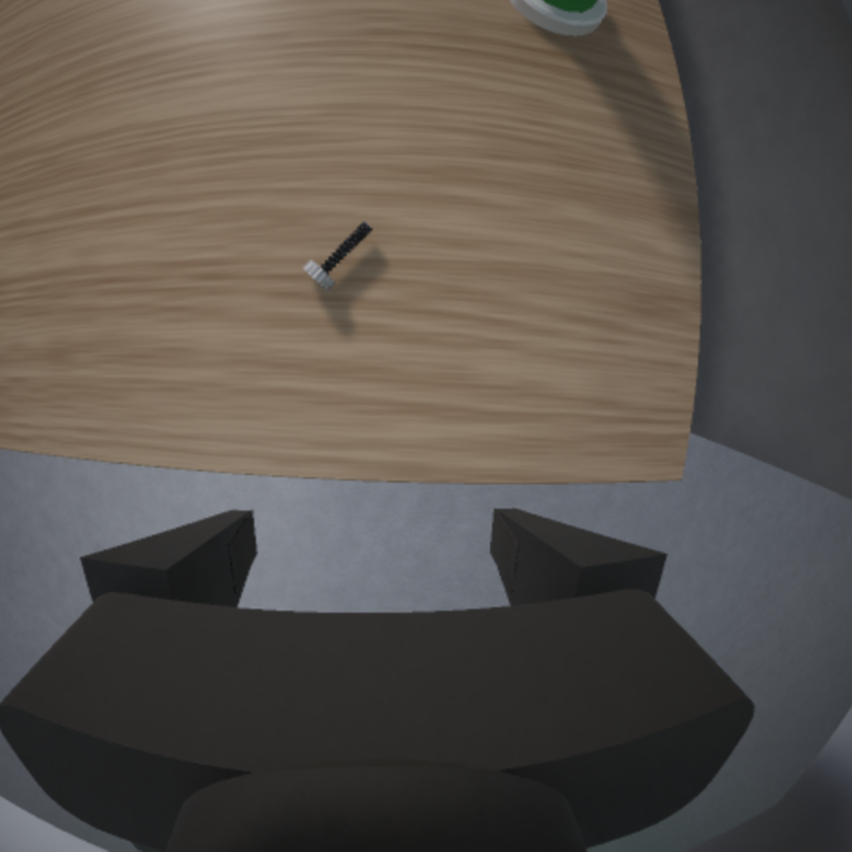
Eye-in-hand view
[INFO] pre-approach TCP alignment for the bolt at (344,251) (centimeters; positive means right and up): [-2, 12]
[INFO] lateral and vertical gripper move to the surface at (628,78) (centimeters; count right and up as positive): [22, 30]
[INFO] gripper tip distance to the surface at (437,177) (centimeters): 26
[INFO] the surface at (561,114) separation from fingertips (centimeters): 34
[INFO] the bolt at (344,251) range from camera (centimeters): 28
